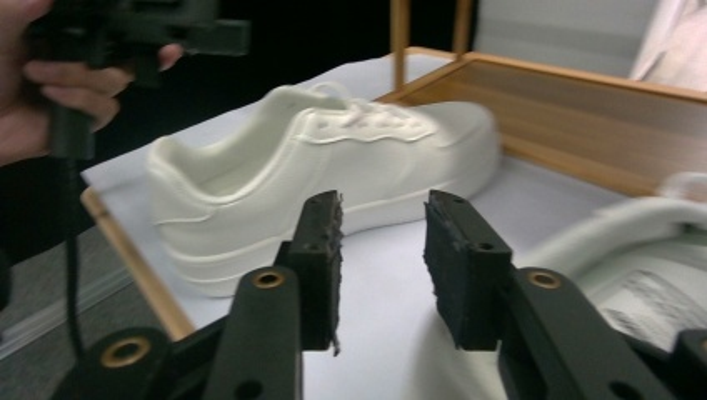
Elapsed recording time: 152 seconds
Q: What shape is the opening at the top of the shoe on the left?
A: It is a long, rounded opening that dips down at the side.
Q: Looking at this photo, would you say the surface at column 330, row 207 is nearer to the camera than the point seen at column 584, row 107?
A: Yes
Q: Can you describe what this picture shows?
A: A black two-fingered gripper is in front of a pair of white shoes on a pale surface with wooden edging, while a hand holds a black device at the upper left.
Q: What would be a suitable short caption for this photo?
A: Gripper reaching toward white sneakers
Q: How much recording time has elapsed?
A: 152 seconds
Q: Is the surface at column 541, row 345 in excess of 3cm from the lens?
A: Yes
